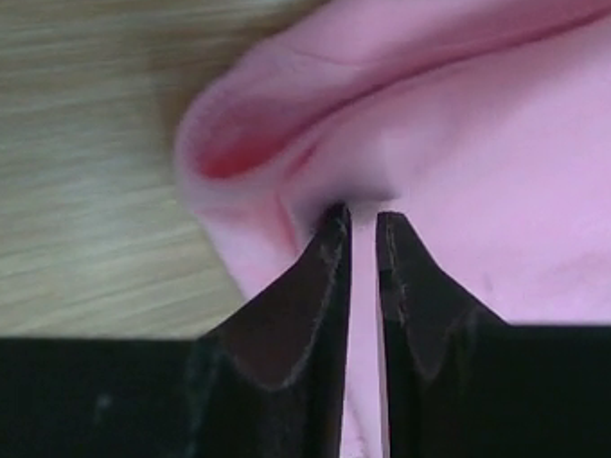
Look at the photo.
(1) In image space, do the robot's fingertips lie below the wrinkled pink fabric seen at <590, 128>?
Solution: Yes.
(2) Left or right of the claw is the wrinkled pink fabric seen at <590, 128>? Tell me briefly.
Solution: Right, judging by the image.
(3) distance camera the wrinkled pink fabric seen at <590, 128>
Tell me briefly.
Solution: The wrinkled pink fabric seen at <590, 128> sits about 0.175 meters away.
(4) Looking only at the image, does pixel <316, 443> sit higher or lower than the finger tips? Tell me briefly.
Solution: Pixel <316, 443> is lower in the image.
